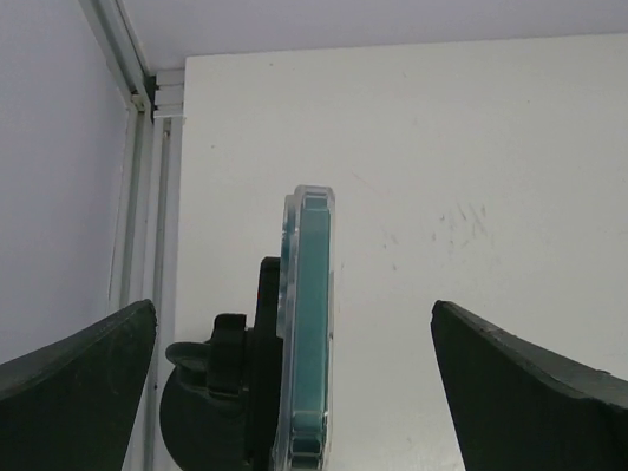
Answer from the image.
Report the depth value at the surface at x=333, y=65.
~525mm
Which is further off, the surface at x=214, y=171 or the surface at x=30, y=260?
the surface at x=214, y=171
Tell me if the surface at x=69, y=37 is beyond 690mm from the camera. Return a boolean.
false
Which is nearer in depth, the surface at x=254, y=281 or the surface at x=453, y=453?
the surface at x=453, y=453
